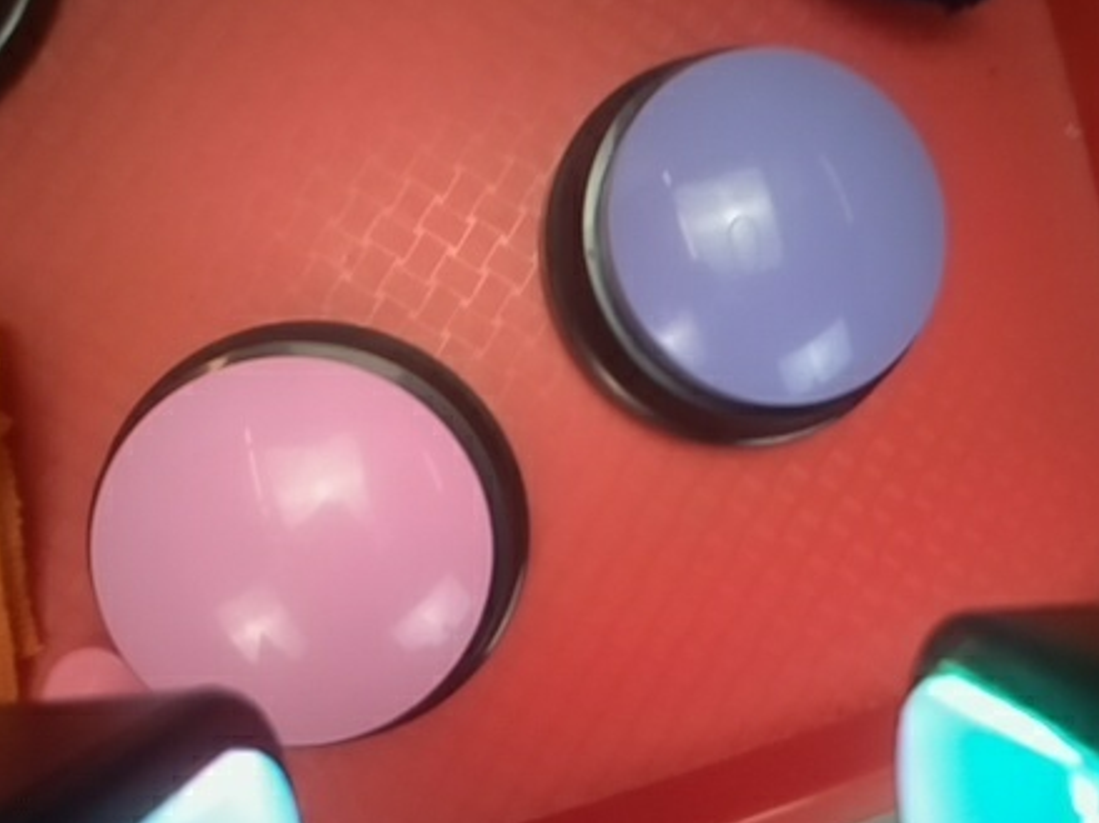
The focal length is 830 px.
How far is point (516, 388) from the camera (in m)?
0.183
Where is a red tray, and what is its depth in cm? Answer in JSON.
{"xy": [316, 73], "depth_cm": 17.3}
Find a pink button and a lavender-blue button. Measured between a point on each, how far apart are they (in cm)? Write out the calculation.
Pink button: at (294, 536), depth ≈ 14.4 cm
Lavender-blue button: at (767, 236), depth ≈ 15.9 cm
Offset across the image ≈ 10.3 cm
Depth offset = 15.9 - 14.4 = 1.5 cm
Straight-line distance = √(offset across the image² + depth offset²) = √(10.3² + 1.5²) = 10.4 cm
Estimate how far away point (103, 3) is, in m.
0.163
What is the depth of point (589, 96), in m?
0.184
